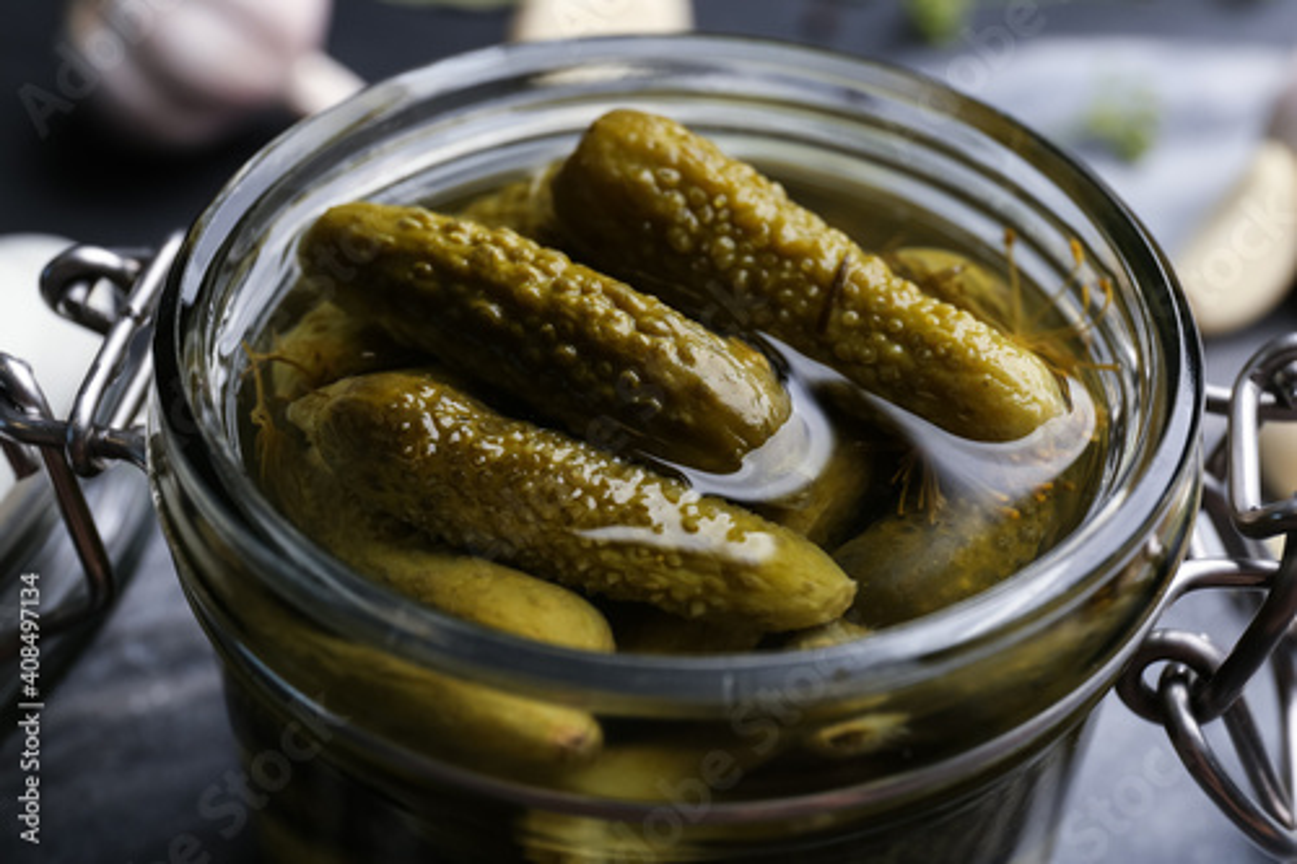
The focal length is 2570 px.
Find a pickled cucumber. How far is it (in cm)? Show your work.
Position in the image: (564, 507)
Endpoints: (294, 408), (844, 605)
Span in the image = √((844 − 294)² + (605 − 408)²) = 584 px
Actual span ≈ 5.6 cm
Depth = focal length × actual span ÷ span in the image = 2570 × 5.6 ÷ 584 = 24.6 cm
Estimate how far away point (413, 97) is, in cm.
30.2
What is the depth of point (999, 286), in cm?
29.9
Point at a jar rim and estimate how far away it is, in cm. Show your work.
Position in the image: (670, 673)
Endpoints: (156, 385), (1191, 439)
Span in the image = √((1191 − 156)² + (439 − 385)²) = 1036 px
Actual span ≈ 9.6 cm
Depth = focal length × actual span ÷ span in the image = 2570 × 9.6 ÷ 1036 = 23.8 cm
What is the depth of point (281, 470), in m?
0.260
